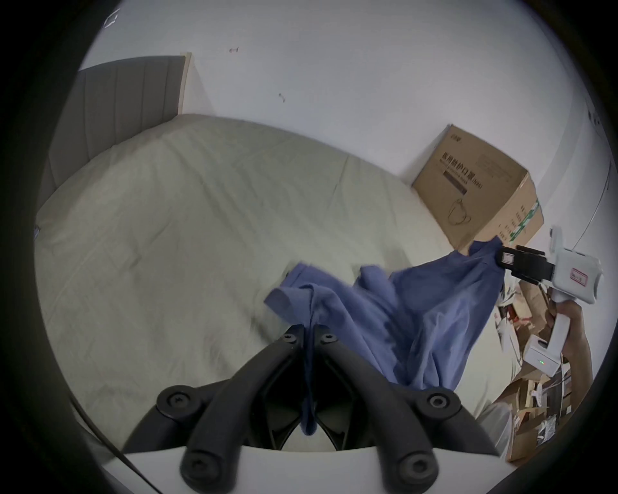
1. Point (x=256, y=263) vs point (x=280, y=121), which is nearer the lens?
point (x=256, y=263)
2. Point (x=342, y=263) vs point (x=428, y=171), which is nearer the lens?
point (x=342, y=263)
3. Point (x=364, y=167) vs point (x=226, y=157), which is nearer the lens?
point (x=226, y=157)
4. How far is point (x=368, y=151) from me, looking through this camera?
92.7 centimeters
